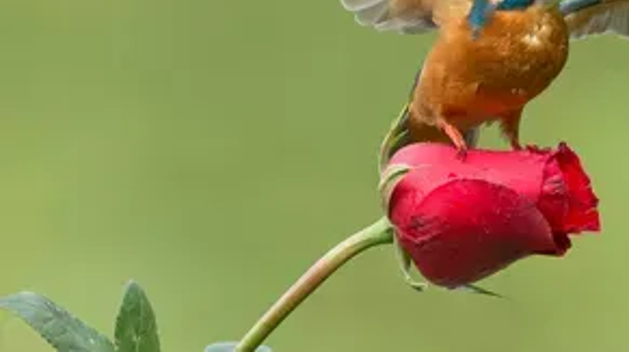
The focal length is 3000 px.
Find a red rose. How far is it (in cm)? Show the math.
Pixel: (487, 208)
Edges: (390, 219), (595, 197)
Span in pixels = sqrt((595 - 390)^2 + (219 - 197)^2) = 206 px
Physical span ≈ 5.7 cm
Distance from the camera = focal length * physical span / span in pixels = 3000 * 5.7 / 206 = 83.0 cm
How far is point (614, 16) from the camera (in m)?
0.96
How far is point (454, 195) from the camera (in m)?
0.83
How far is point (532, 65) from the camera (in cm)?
87.4
